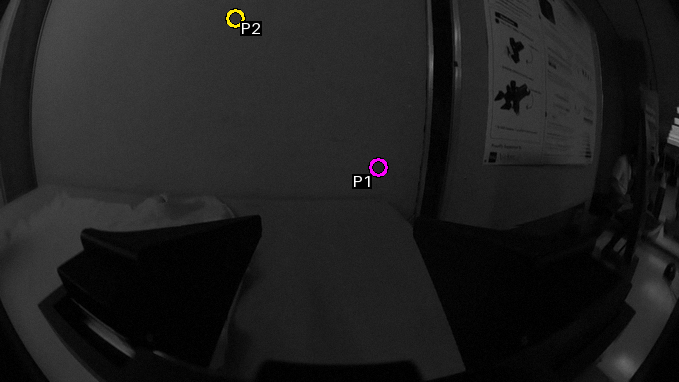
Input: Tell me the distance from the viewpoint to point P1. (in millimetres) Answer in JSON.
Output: {"value_mm": 600}
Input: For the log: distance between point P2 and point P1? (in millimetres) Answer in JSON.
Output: {"value_mm": 513}
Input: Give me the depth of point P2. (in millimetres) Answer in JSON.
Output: {"value_mm": 469}
